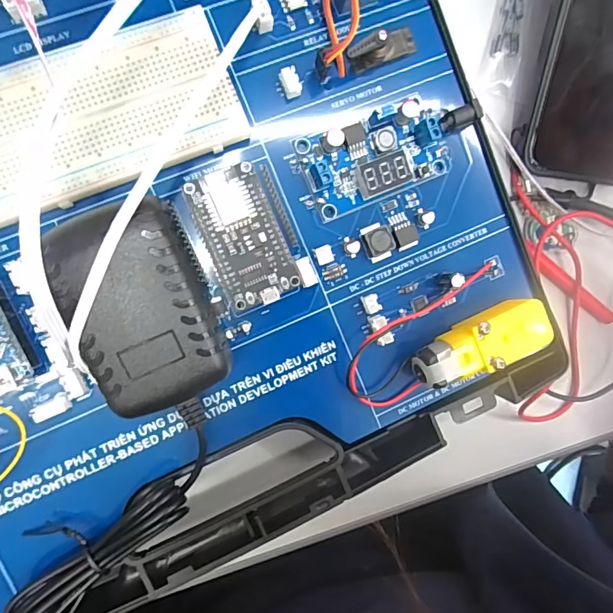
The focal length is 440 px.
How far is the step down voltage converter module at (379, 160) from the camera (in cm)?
20.2
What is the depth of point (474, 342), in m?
0.195
